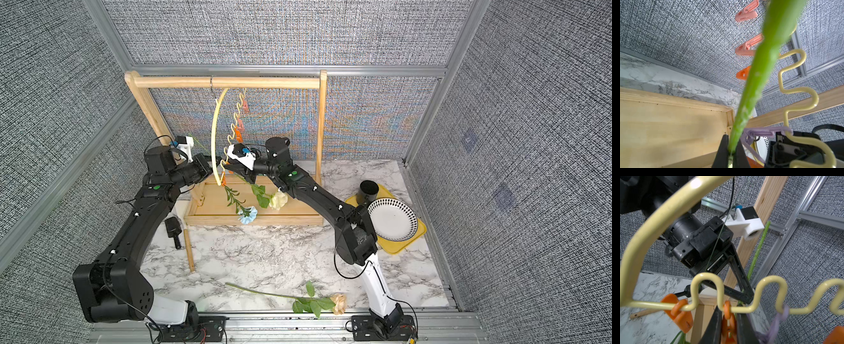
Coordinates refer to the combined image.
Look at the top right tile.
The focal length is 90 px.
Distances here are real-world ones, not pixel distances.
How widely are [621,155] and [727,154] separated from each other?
0.313 m

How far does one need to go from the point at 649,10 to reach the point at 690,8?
0.115m

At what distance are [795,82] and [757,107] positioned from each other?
0.384 m

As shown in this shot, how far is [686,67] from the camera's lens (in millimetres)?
472

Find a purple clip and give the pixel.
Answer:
(758, 131)

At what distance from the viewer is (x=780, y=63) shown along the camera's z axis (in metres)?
0.610

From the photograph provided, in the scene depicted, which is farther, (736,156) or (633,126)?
(633,126)

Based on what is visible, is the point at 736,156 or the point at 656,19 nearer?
the point at 736,156

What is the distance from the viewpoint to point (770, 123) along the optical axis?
376mm

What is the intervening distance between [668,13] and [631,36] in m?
0.150

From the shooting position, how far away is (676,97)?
0.321m

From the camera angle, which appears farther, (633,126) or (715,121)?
(715,121)

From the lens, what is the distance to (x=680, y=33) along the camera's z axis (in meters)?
0.345

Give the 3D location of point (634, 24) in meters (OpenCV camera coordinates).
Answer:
(-0.306, -0.175, 0.288)

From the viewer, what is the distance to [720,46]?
431 mm

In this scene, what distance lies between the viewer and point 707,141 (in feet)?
1.275

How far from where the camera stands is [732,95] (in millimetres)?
689

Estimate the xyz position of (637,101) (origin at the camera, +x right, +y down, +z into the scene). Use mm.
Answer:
(-281, 49, 268)
